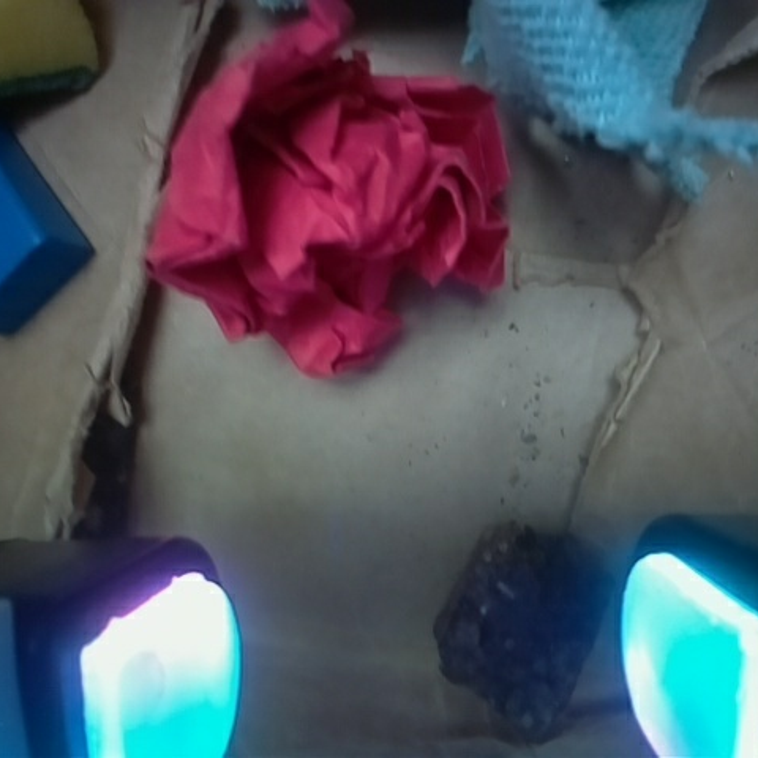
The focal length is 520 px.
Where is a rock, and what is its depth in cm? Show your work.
Position in the image: (523, 630)
Endpoints: (489, 704), (549, 531)
Span in the image = √((549 - 489)² + (704 - 531)²) = 183 px
Real span ≈ 3.6 cm
Depth = focal length × real span / span in the image = 520 × 3.6 / 183 = 10.2 cm
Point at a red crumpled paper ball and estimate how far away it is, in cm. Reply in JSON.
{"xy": [338, 198], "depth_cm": 6.9}
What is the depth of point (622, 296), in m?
0.114
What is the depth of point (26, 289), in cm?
11.3
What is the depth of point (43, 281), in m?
0.115
